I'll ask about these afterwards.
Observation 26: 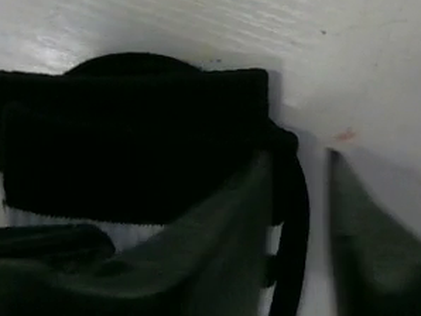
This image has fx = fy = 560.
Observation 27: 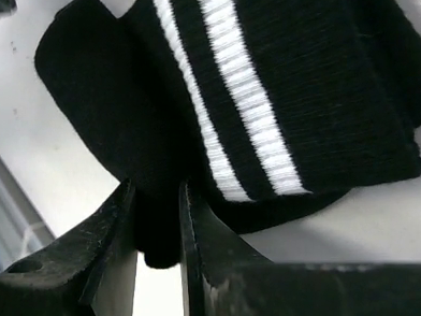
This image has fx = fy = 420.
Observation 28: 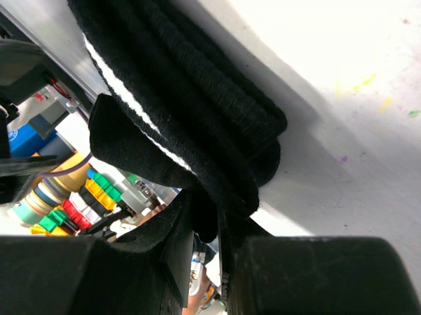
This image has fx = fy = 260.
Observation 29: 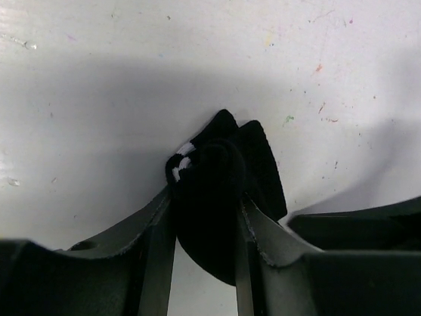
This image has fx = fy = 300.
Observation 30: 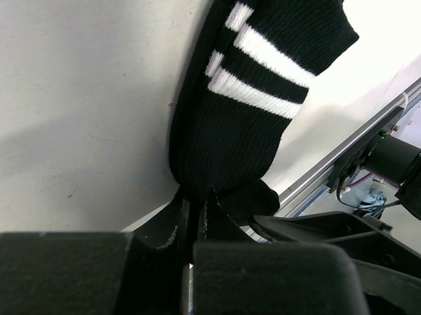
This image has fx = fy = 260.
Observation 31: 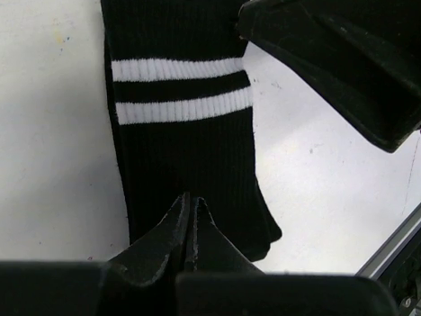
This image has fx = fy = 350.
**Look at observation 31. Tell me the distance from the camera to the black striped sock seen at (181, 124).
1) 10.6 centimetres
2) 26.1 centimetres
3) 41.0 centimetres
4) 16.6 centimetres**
4

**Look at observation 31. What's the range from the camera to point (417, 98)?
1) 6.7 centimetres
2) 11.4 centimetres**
2

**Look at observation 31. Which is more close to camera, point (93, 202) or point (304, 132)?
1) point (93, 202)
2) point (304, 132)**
1

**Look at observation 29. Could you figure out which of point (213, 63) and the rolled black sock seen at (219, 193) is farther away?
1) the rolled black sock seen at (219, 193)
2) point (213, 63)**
2

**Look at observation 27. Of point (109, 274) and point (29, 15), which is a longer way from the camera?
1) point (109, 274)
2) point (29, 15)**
2

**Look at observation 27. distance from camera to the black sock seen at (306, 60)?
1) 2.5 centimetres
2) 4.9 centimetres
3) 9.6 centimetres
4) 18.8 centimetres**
3

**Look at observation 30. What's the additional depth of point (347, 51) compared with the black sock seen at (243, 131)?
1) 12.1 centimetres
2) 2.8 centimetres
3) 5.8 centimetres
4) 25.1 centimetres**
3

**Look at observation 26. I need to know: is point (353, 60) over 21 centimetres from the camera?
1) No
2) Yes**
1

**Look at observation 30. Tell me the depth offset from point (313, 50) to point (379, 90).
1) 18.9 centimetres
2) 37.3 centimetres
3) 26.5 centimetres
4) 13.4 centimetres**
1

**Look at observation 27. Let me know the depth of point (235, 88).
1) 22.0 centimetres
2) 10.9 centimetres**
2

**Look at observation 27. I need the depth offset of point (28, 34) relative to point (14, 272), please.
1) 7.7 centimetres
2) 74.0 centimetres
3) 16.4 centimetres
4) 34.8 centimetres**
3

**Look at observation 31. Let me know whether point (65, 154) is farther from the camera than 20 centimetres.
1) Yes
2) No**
2

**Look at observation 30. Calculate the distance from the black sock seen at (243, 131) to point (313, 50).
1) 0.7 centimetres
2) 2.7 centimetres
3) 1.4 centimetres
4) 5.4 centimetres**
4

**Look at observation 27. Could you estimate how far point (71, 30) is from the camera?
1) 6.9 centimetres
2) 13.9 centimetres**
2

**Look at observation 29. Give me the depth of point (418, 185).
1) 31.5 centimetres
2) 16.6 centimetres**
1

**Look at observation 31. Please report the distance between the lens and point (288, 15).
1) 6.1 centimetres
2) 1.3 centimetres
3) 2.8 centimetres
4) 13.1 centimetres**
4

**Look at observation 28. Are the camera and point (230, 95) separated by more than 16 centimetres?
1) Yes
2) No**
2

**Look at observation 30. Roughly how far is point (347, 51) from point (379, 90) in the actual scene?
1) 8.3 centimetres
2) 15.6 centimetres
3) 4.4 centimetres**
2

